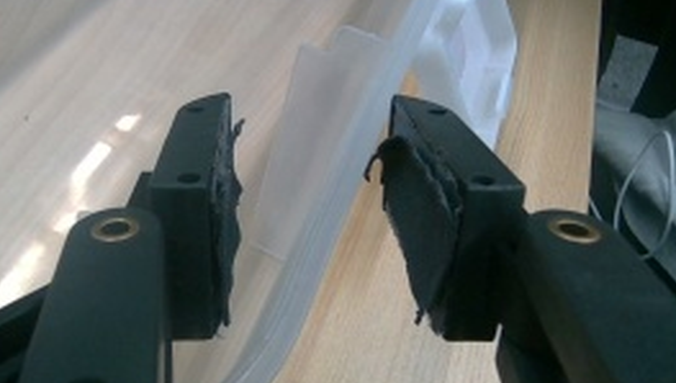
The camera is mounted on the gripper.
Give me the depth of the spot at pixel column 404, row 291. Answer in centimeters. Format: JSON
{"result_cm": 20.2}
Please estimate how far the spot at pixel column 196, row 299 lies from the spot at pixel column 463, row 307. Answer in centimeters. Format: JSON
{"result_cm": 4.0}
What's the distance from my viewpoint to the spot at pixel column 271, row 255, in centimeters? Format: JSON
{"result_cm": 19.4}
